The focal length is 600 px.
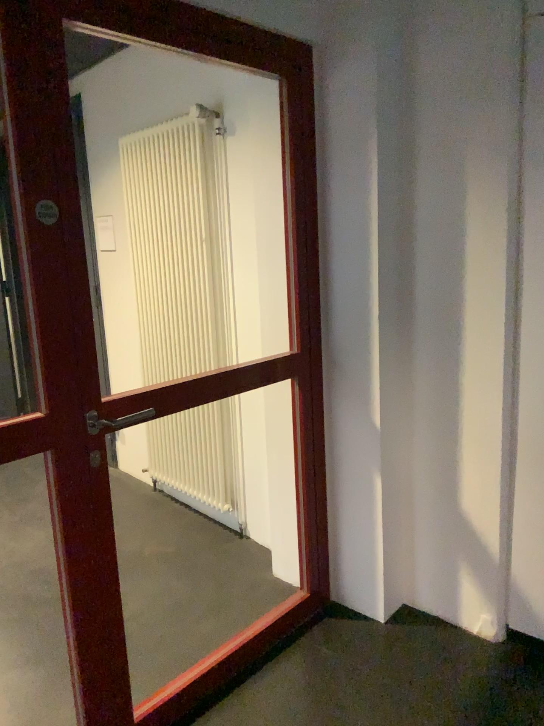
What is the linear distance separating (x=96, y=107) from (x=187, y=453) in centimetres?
220

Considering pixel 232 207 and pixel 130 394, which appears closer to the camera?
pixel 130 394

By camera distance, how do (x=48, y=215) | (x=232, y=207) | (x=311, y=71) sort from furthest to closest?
1. (x=232, y=207)
2. (x=311, y=71)
3. (x=48, y=215)

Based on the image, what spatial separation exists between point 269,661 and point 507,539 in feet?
3.17

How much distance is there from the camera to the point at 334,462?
2.36 m

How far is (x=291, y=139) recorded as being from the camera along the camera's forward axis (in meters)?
2.17

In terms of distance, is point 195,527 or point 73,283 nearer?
point 73,283

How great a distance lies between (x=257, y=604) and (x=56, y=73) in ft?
6.90

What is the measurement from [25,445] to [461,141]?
165cm

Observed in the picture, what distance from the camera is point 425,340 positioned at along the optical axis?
2.24 m

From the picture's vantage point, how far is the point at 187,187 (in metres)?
2.90

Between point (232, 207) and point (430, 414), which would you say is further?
point (232, 207)

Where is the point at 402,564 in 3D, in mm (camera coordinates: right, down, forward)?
(535, 851, 2447)

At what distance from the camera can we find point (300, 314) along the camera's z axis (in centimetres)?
234

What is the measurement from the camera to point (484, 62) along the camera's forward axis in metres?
1.93

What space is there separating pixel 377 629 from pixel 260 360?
114 centimetres

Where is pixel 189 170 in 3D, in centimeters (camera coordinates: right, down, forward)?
(-38, -88, 285)

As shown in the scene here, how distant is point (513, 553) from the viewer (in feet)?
7.09

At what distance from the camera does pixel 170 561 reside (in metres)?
2.92

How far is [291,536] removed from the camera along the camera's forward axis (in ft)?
8.57

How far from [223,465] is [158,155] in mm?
1625

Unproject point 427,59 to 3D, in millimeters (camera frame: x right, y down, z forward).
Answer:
(535, -1006, 2051)

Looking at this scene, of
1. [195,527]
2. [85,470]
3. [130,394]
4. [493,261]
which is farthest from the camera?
[195,527]
